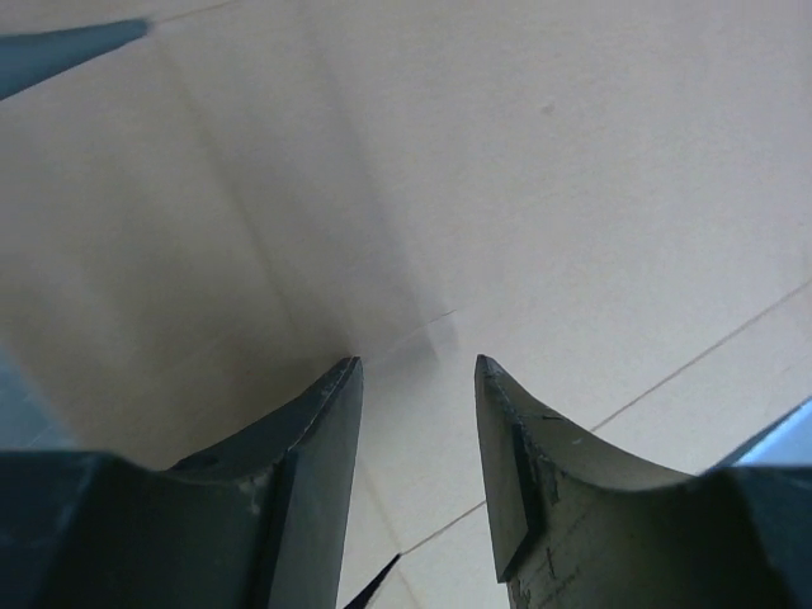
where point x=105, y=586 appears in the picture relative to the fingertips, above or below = Below
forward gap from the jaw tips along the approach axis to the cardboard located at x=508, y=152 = 6 cm
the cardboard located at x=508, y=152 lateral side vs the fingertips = Right
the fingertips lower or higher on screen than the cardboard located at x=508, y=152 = Lower
